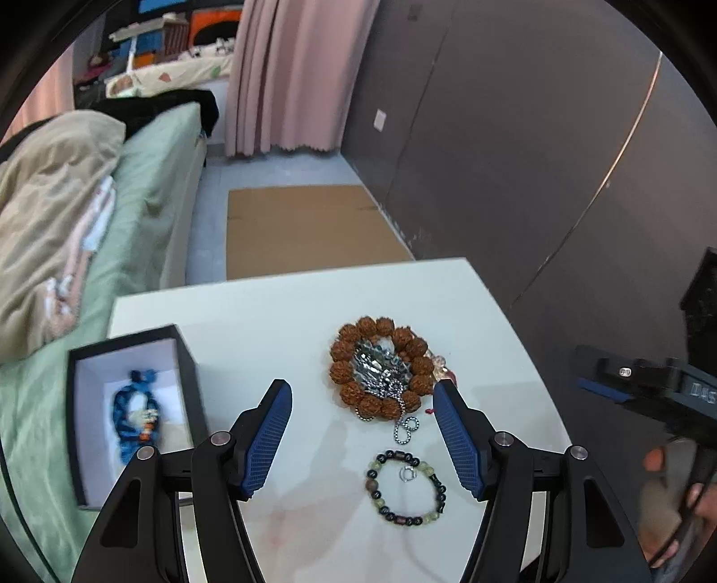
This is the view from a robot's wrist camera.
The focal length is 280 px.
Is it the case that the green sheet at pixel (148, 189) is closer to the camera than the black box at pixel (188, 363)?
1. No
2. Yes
1. No

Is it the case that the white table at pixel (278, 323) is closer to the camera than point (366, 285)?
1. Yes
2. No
1. Yes

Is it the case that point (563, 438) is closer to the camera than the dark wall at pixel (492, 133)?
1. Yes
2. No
1. Yes

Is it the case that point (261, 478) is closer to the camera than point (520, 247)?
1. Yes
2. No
1. Yes

